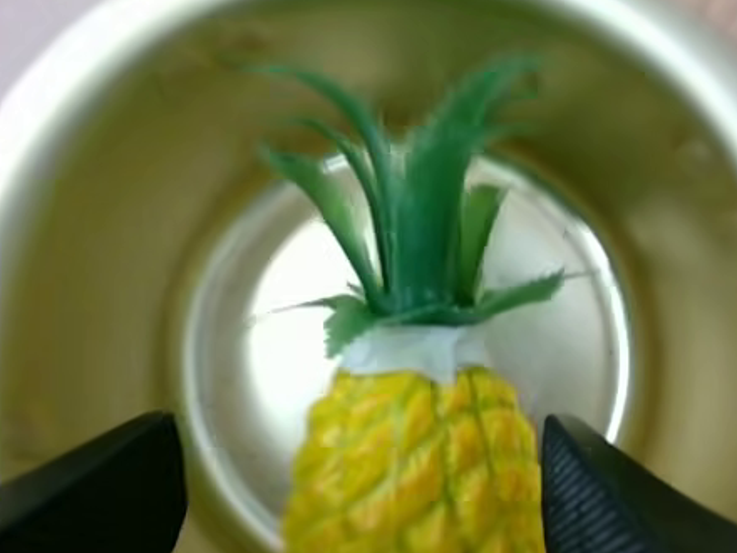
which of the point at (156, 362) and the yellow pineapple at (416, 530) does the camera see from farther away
the point at (156, 362)
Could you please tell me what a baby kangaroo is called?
A joey
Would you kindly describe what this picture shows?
A yellow toy-like pineapple with green leaves is between two black gripper fingers, with a round, shiny metal container behind it.
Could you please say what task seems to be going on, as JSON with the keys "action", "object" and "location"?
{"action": "placing or picking up", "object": "pineapple", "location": "round metal container"}
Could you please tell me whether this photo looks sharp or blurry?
The photo looks rather soft and blurry, especially around its edges.
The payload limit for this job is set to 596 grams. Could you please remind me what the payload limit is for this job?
The payload limit is 596 grams.
